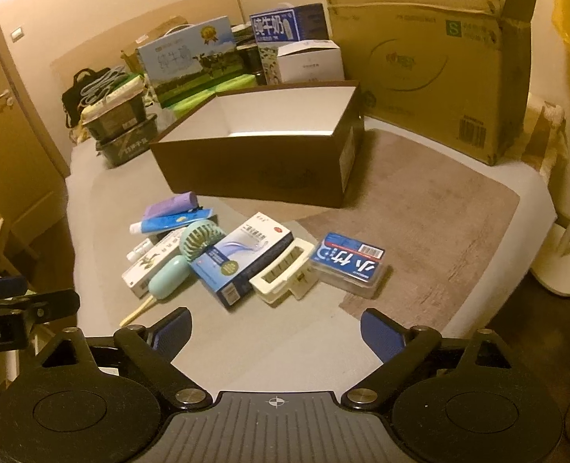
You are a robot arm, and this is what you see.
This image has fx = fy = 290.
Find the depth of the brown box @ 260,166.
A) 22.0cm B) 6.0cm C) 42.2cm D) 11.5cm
C)
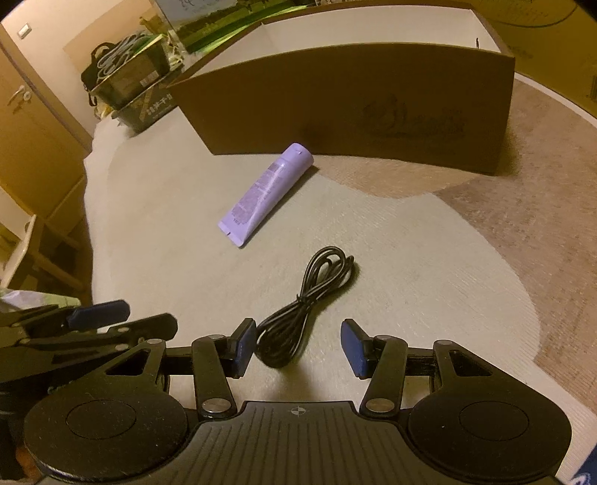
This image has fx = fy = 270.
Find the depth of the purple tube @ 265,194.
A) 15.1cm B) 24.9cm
B)
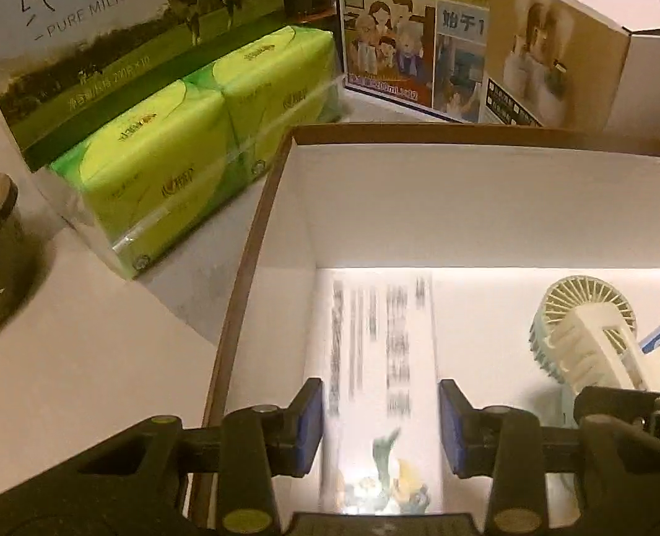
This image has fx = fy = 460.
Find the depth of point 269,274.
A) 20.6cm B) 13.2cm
A)
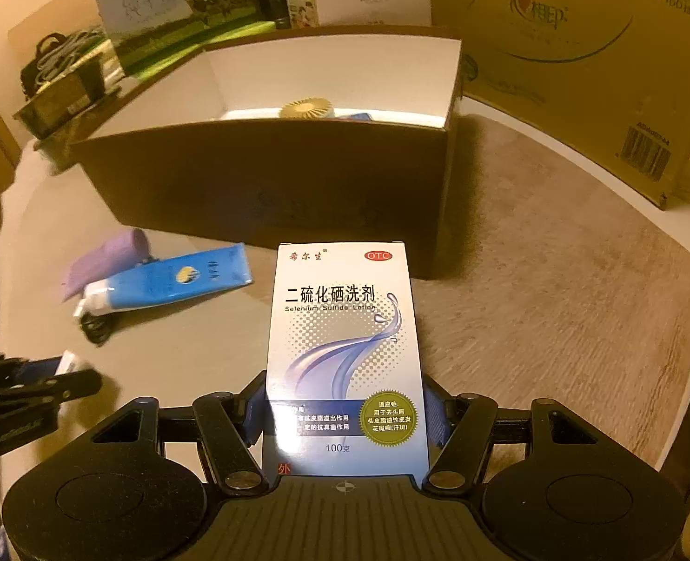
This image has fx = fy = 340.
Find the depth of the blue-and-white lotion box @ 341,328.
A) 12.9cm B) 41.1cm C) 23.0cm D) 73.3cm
A)
